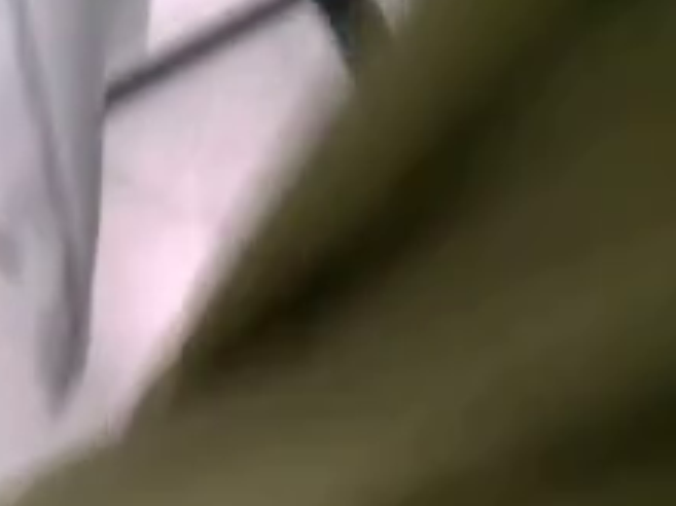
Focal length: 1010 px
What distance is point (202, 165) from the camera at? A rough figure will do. It's 0.77 meters away.
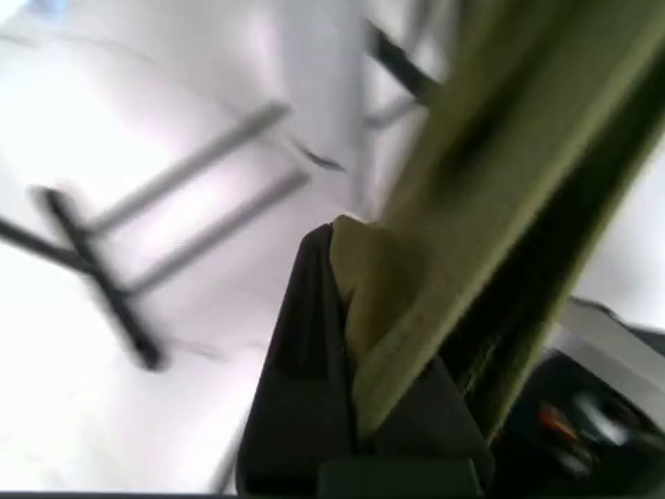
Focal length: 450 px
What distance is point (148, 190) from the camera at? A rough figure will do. It's 0.85 meters away.
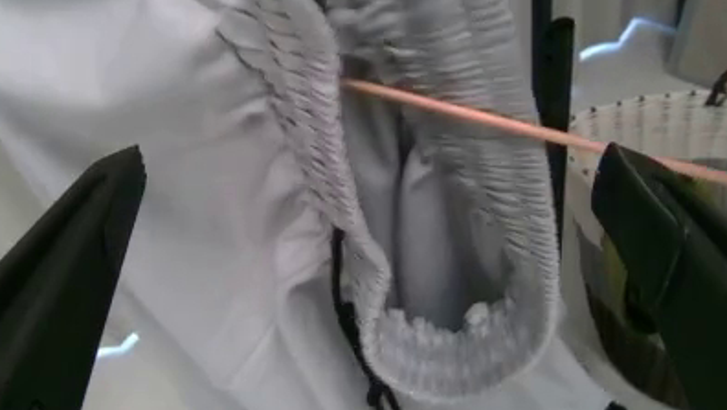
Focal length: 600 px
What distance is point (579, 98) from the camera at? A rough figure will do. It's 1.67 meters away.
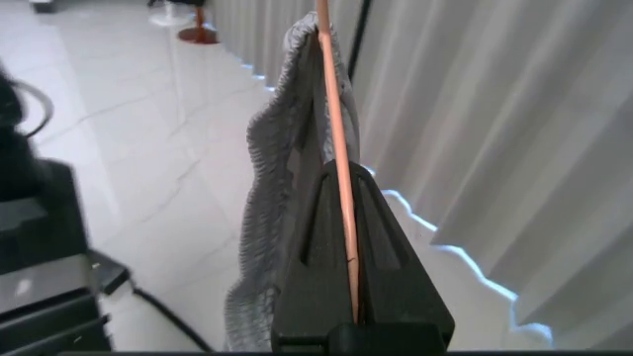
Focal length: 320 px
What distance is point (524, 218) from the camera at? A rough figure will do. It's 1.13 meters away.
